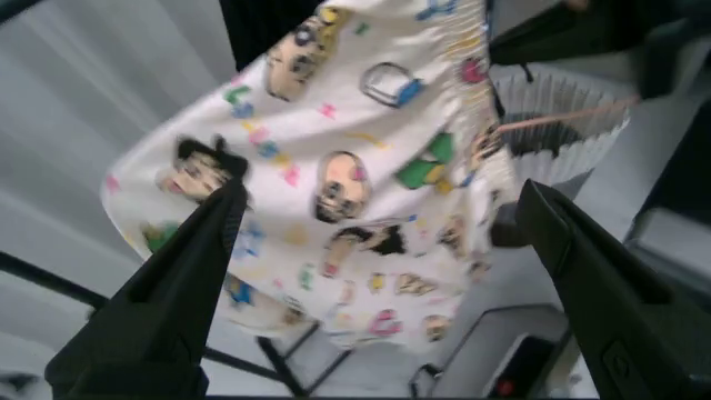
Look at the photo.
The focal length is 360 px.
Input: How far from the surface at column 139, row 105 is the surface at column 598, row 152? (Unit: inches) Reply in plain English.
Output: Around 52.2 inches, point to point.
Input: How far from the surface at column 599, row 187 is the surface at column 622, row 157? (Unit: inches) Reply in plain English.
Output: Around 6.5 inches, point to point.
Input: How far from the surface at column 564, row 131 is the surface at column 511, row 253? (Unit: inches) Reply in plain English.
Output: Around 16.7 inches, point to point.
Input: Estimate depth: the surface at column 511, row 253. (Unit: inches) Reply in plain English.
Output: It's about 47.9 inches away.
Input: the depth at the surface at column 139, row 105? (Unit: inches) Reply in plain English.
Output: Roughly 44.9 inches.
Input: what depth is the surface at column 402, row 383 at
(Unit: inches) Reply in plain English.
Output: 42.9 inches, roughly.
